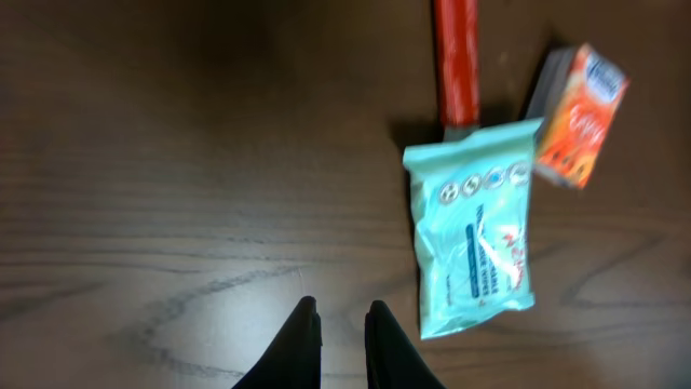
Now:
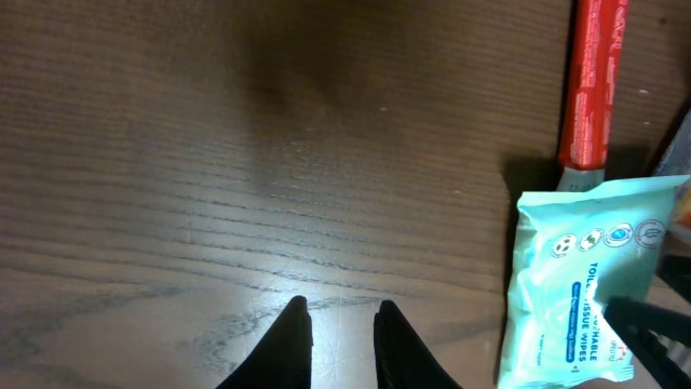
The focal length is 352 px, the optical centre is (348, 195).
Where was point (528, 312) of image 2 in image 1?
[431, 258]
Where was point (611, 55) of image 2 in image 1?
[468, 28]
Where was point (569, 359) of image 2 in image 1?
[475, 295]
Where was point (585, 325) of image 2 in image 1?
[483, 262]
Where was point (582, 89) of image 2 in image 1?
[447, 59]
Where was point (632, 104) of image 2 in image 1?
[494, 68]
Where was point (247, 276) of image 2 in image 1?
[165, 261]
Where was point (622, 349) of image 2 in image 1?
[516, 278]
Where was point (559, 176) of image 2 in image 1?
[442, 135]
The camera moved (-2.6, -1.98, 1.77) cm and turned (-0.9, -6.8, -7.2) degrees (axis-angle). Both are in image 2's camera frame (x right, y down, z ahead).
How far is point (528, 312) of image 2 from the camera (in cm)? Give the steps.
In image 1: (431, 258)
Lens distortion: small
Corrected for the turn = (431, 258) rotated by (0.9, 6.8, 7.2) degrees = (468, 267)
Shift in x = 468 - 528 = -60 px
Pixels from centre = 468 - 348 = 120 px
Depth = (focal length * move right - pixels from centre * move ahead) / shift = (352 * (-2.6) - 120 * 1.77) / (-60) = (-915.2 - 212.4) / (-60) = -1127.6 / (-60) = 18.8 cm
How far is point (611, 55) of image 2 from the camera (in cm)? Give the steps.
In image 1: (468, 28)
Lens distortion: small
Corrected for the turn = (468, 28) rotated by (0.9, 6.8, 7.2) degrees = (540, 32)
Shift in x = 540 - 611 = -71 px
Pixels from centre = 540 - 348 = 192 px
Depth = (focal length * move right - pixels from centre * move ahead) / shift = (352 * (-2.6) - 192 * 1.77) / (-71) = (-915.2 - 339.84) / (-71) = -1255.04 / (-71) = 17.7 cm
